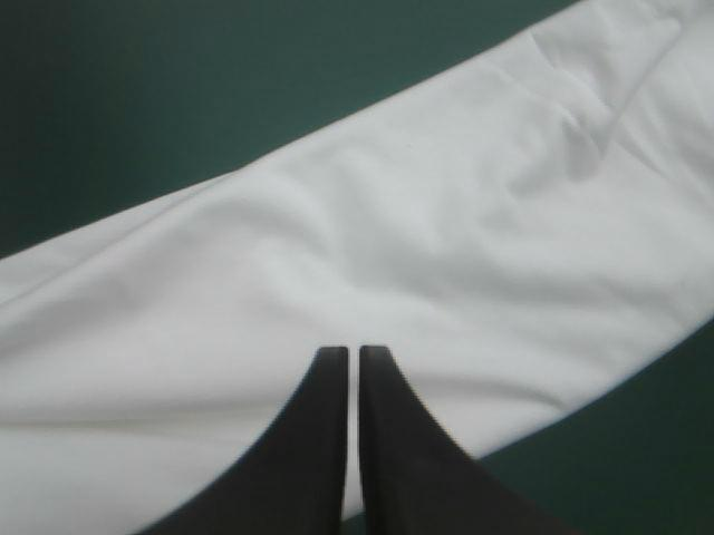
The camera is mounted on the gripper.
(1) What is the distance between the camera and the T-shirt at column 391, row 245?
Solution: I'd estimate 26.0 centimetres.
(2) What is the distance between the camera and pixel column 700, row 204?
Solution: I'd estimate 29.0 centimetres.
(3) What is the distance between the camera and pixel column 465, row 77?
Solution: I'd estimate 27.9 centimetres.
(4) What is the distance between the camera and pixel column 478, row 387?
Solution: I'd estimate 25.6 centimetres.
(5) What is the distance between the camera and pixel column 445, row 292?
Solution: I'd estimate 26.0 centimetres.
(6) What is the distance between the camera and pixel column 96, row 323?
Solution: I'd estimate 23.7 centimetres.
